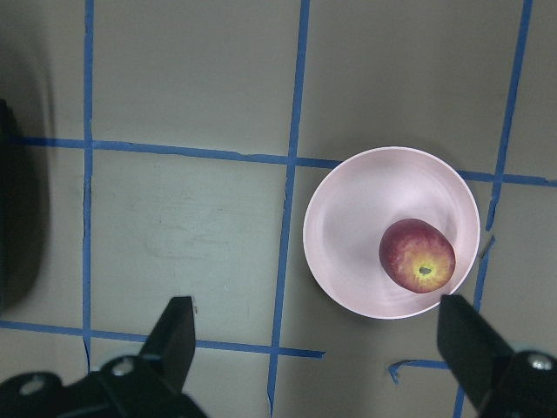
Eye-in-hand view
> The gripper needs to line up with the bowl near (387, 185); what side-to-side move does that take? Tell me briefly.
Probably 99 millimetres right.
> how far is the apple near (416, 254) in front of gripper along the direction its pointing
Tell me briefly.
248 millimetres ahead.
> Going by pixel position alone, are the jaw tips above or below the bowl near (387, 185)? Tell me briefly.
The jaw tips appear below the bowl near (387, 185) in the image.
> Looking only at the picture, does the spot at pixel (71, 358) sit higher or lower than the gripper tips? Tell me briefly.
In the picture, the spot at pixel (71, 358) appears lower than the gripper tips.
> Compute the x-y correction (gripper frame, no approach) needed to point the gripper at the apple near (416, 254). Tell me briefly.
Move 115 millimetres right and 61 millimetres down.
